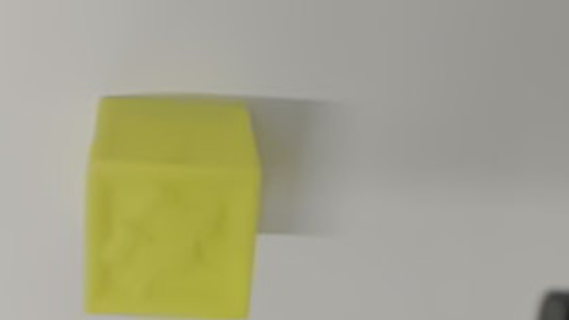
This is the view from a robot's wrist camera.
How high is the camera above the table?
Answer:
The camera is 34.8 cm above the table.
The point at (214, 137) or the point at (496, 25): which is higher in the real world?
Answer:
The one that's higher is the point at (214, 137).
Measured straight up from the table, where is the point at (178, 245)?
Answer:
The point at (178, 245) is 5.4 cm above the table.
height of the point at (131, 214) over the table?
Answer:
Measured up from the table, the point at (131, 214) is at 5.4 cm.
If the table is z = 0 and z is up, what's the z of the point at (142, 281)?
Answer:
Measured up from the table, the point at (142, 281) is at 5.5 cm.
